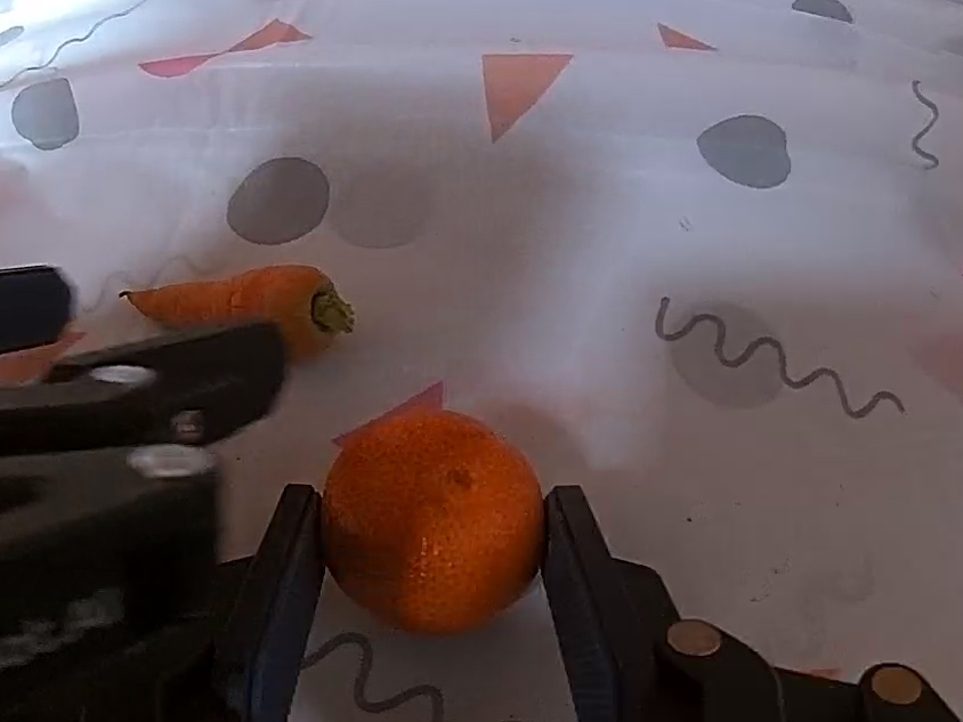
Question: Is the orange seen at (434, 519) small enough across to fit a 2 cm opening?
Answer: no

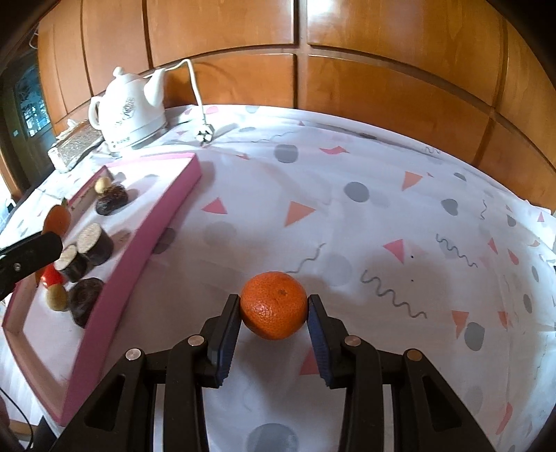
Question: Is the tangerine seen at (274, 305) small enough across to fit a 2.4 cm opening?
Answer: no

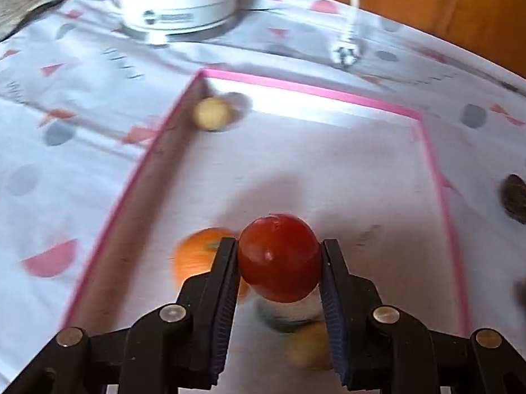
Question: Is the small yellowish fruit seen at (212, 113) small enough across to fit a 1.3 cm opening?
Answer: no

